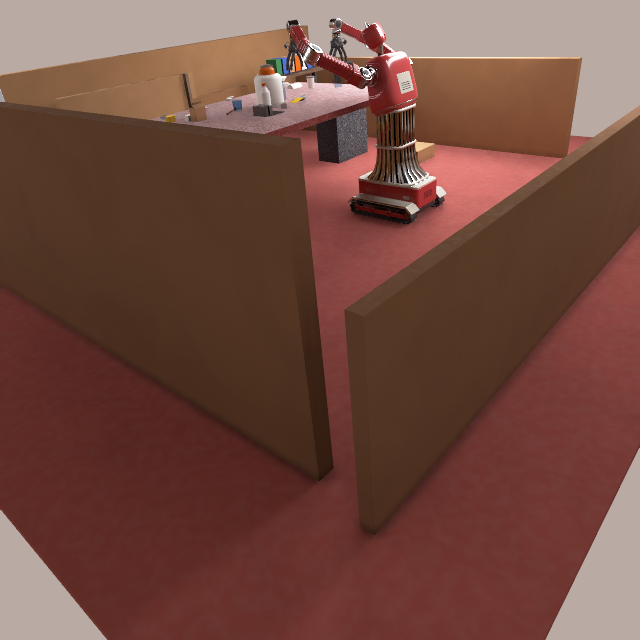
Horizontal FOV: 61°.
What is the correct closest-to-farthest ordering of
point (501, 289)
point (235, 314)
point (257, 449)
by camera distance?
point (235, 314) → point (501, 289) → point (257, 449)

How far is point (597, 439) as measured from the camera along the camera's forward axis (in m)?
1.942

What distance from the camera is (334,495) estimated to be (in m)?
1.828

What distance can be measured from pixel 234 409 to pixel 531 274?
1.259 metres

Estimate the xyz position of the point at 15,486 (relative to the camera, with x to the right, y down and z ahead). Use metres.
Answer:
(-1.118, 0.611, 1.987)

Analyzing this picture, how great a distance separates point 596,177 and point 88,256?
2.249 metres

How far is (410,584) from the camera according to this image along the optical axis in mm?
1537

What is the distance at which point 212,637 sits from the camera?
57.36 inches

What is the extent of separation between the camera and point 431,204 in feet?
12.881

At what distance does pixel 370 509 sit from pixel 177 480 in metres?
0.736

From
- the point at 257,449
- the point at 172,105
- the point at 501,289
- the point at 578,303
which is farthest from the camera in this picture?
the point at 172,105

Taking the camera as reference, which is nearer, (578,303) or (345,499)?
(345,499)

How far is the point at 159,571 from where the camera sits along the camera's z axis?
1640 mm

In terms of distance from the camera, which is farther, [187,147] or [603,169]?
[603,169]

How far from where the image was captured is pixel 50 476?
2.015 meters

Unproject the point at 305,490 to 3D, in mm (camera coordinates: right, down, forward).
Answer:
(-50, 585, 1857)

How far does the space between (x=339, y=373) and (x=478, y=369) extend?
661 millimetres

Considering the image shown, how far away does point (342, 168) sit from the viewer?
5075mm

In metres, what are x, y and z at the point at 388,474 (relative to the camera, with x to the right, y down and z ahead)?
(0.206, 0.464, 1.626)

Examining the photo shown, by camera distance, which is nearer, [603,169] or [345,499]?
[345,499]

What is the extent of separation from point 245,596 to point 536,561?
2.770 ft

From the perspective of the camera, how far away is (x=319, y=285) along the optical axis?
312.4 cm

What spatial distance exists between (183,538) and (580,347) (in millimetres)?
1831
